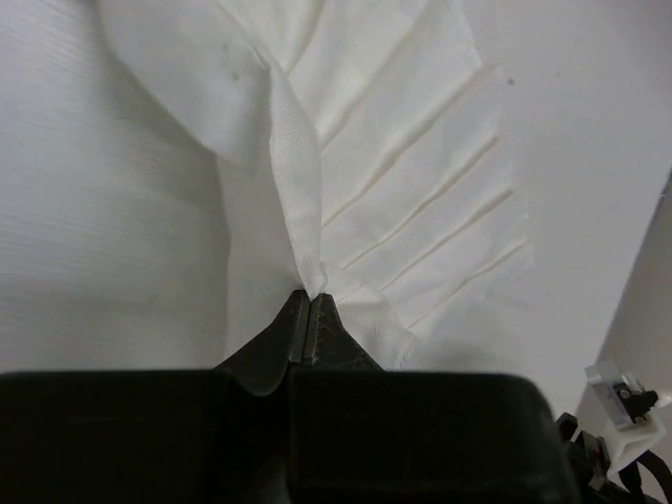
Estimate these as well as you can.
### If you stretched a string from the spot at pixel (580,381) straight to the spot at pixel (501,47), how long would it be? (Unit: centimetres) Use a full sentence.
The direct distance between the spot at pixel (580,381) and the spot at pixel (501,47) works out to 51.4 cm.

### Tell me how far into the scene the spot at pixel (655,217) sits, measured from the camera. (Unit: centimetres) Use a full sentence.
From the lens, the spot at pixel (655,217) is about 66.2 cm away.

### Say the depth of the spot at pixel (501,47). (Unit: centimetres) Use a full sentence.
Relative to the camera, the spot at pixel (501,47) sits at a depth of 38.7 cm.

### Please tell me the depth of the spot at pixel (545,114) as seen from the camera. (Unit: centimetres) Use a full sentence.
The spot at pixel (545,114) is at a depth of 44.2 cm.

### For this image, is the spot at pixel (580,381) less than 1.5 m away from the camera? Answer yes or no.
yes

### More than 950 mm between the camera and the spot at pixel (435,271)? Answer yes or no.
no

